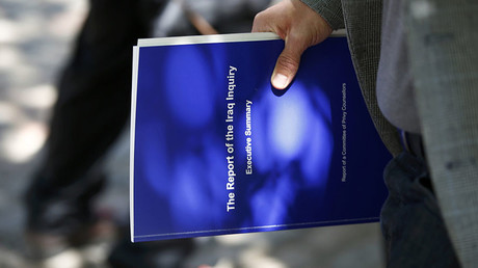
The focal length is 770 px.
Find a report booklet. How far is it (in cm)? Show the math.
Position in the image: (248, 139)
Edge pixels: (132, 127), (390, 156)
Apparent size = √((390 − 132)² + (156 − 127)²) = 260 px
Actual size ≈ 27.3 cm
Depth = focal length × actual size ÷ apparent size = 770 × 27.3 ÷ 260 = 80.8 cm
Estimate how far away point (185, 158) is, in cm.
80.7
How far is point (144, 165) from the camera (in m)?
0.80
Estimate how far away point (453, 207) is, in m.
0.61
